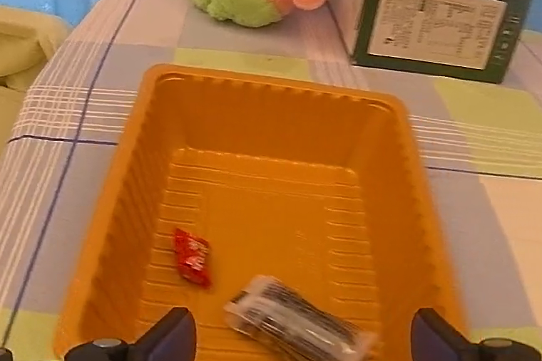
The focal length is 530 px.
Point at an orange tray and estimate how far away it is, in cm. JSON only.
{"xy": [302, 184], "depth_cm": 44.4}
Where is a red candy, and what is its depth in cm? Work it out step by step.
Location: (190, 250)
Endpoints: (191, 234), (193, 283)
Apparent size = sqrt((193 - 191)^2 + (283 - 234)^2) = 49 px
Real size: about 3.3 cm
Depth = focal length * real size / apparent size = 530 * 3.3 / 49 = 35.7 cm
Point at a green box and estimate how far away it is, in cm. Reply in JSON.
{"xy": [440, 16], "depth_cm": 58.0}
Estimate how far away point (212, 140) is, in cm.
44.8
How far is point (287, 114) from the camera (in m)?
0.44
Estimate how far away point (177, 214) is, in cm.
39.4
